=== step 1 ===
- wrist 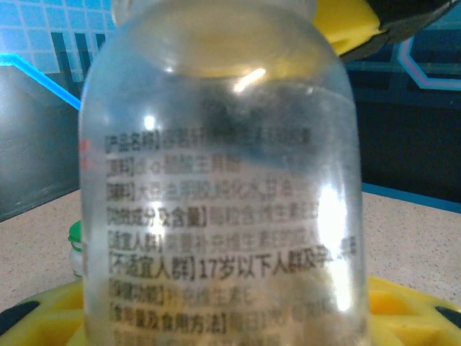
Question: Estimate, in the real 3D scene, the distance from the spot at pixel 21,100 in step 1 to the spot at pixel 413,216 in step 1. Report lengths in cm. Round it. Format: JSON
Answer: {"result_cm": 69}

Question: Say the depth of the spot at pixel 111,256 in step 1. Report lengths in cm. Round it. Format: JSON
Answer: {"result_cm": 5}

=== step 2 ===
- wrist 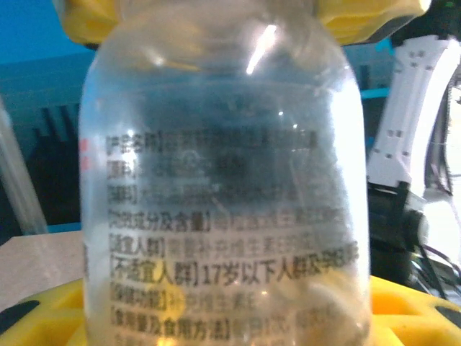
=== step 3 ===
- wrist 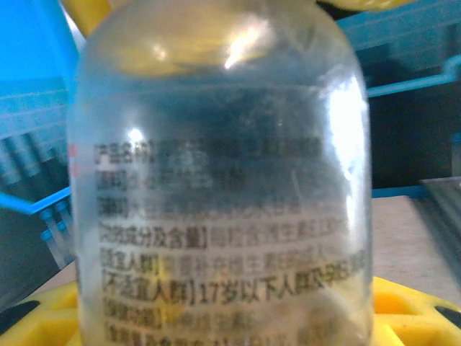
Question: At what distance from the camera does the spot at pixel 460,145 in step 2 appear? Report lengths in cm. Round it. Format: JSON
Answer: {"result_cm": 63}

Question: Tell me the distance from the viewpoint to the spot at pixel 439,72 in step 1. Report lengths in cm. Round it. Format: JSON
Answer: {"result_cm": 48}

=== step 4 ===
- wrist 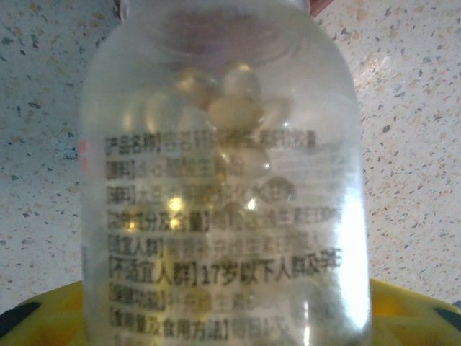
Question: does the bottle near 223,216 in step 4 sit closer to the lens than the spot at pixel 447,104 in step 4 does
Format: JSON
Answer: {"result": true}

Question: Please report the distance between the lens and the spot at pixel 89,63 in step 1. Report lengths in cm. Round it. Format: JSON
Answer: {"result_cm": 55}

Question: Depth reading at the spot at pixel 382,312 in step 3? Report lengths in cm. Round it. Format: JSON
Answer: {"result_cm": 7}

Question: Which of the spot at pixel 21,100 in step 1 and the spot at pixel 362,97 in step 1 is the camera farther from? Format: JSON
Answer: {"result": "spot at pixel 362,97 in step 1"}

